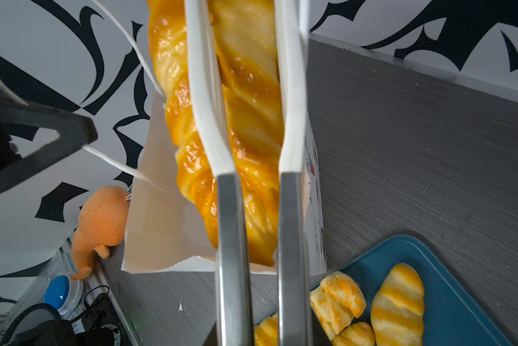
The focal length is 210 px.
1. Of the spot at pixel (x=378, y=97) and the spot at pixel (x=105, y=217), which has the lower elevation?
spot at pixel (x=378, y=97)
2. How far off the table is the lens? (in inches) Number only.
14.7
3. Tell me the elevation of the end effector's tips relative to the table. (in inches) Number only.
10.8
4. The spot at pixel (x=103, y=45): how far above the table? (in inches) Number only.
7.2
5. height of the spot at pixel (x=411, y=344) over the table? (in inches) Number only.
1.6
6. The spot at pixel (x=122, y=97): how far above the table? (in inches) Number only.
4.0
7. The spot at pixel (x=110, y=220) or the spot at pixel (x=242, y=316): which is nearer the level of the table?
spot at pixel (x=110, y=220)
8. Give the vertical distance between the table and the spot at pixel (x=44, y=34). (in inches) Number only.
9.8
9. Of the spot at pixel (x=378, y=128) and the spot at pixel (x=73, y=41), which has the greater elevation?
spot at pixel (x=73, y=41)
